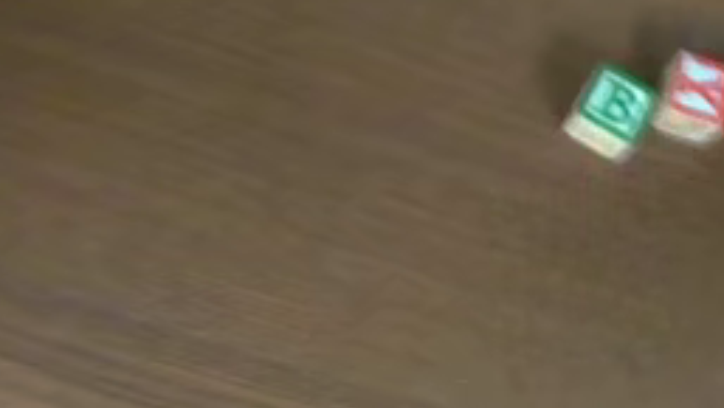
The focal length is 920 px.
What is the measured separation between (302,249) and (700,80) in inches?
8.02

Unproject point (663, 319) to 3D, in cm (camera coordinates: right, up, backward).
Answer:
(14.5, -5.5, -42.6)

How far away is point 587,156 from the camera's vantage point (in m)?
0.44

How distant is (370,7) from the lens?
0.46 m

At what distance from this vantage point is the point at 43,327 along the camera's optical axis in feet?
1.41

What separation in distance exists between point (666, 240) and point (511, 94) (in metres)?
0.10

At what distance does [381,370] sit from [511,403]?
61 millimetres

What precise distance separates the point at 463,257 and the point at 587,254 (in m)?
0.06

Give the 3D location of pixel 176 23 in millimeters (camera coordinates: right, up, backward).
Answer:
(-88, 88, -457)

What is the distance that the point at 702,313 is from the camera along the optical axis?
42.6 cm

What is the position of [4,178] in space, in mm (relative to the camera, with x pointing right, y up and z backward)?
(-160, 12, -442)

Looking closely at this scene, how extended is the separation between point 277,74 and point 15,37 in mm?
124

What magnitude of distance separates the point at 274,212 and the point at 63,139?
103mm

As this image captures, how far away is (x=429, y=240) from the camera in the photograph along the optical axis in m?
0.43

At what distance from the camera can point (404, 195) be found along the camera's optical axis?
0.44 metres

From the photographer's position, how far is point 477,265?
1.418 ft

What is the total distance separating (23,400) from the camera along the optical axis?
42.3 cm

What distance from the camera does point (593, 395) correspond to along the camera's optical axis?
0.42 m
